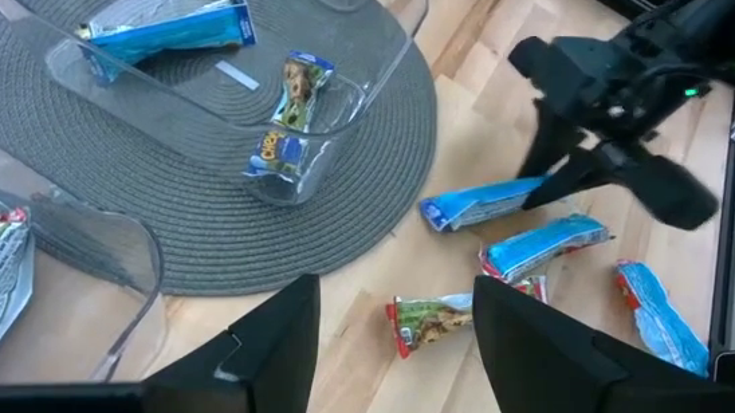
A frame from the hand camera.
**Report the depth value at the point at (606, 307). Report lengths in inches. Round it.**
approximately 14 inches

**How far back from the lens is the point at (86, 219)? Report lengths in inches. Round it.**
approximately 11 inches

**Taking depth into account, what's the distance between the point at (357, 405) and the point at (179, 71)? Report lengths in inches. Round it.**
approximately 11 inches

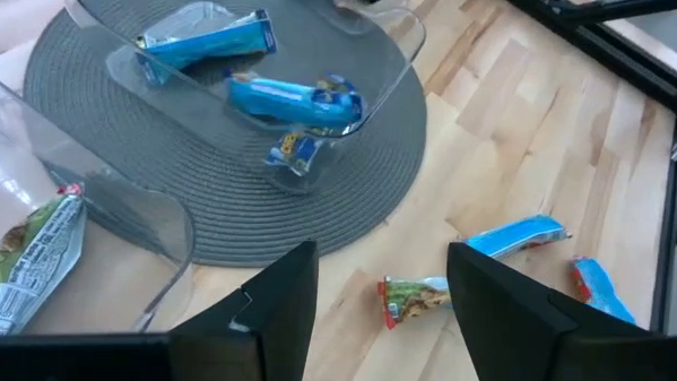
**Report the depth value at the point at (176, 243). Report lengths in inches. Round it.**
approximately 11 inches

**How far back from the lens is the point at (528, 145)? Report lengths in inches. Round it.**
approximately 17 inches

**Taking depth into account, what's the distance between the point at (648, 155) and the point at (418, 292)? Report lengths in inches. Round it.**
approximately 17 inches

